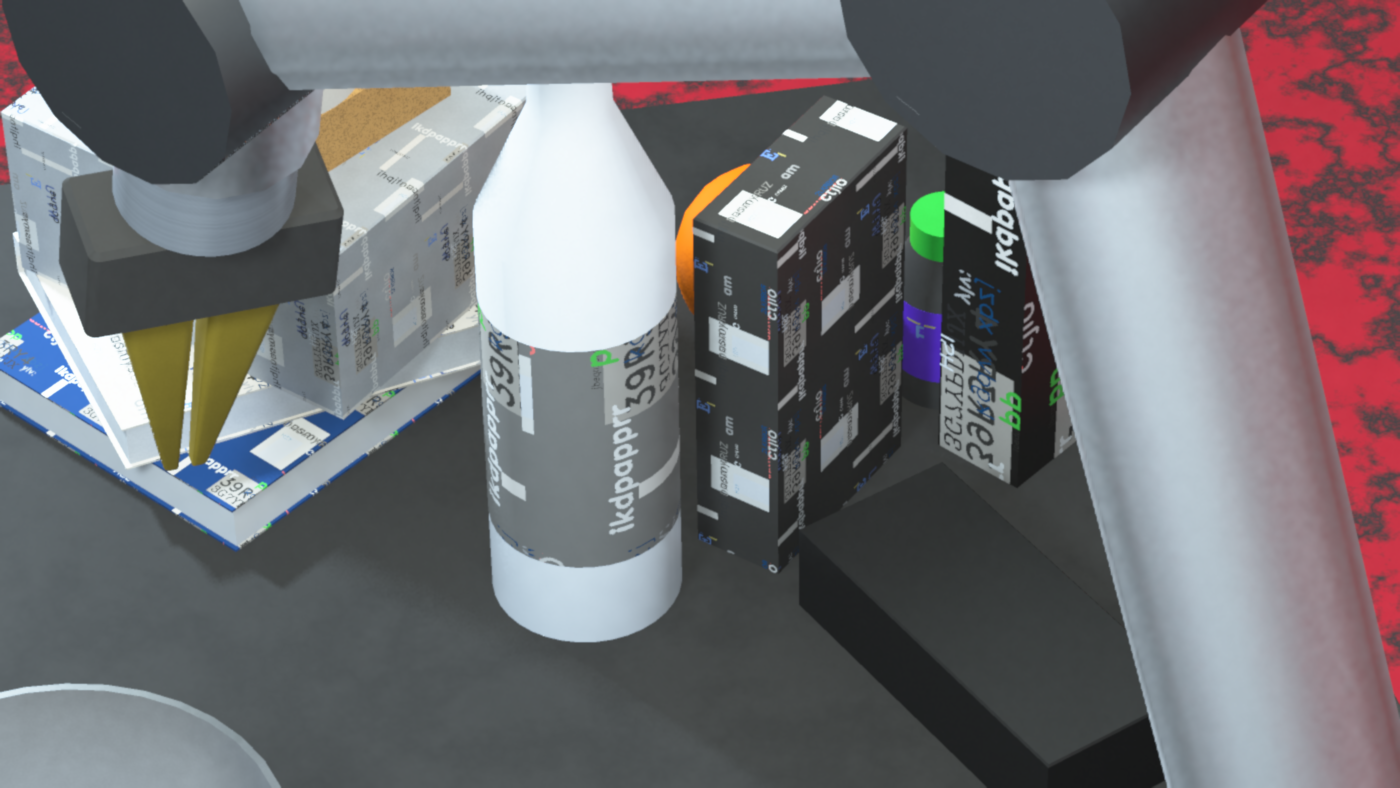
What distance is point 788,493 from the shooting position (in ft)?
6.29

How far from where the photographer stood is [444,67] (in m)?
1.57

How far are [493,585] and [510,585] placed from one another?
2.5cm

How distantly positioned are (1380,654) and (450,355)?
559 mm

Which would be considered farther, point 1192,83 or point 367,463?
point 367,463

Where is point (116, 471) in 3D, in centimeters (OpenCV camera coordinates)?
(-24.0, 3.2, 199.0)

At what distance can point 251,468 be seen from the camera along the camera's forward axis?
1958 mm

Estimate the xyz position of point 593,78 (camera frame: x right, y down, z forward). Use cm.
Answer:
(-3.4, -10.1, 154.6)

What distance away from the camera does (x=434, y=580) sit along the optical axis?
76.34 inches

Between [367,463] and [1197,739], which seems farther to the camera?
[367,463]

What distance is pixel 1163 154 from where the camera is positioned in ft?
4.67

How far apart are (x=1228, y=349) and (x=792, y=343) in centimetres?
42.9

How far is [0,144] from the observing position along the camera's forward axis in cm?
330.1

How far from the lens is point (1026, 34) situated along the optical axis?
138.6cm

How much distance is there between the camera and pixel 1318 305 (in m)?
3.15

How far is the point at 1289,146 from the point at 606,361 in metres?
1.53

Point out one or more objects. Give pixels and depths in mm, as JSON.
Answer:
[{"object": "box", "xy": [799, 330], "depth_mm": 1872}]

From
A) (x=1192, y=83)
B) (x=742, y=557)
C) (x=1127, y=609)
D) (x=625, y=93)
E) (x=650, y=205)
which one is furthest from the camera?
(x=625, y=93)
